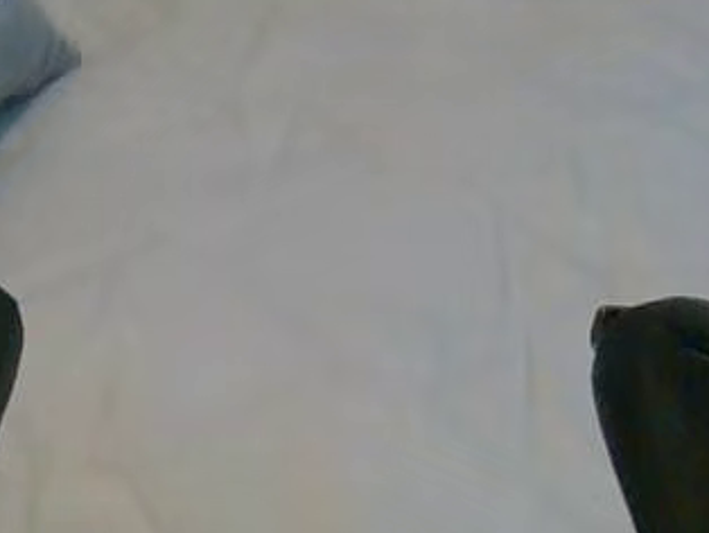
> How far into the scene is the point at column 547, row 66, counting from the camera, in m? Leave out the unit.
0.518
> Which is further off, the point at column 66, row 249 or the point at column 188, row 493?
point at column 66, row 249
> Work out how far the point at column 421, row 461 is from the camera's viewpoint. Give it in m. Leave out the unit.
0.312
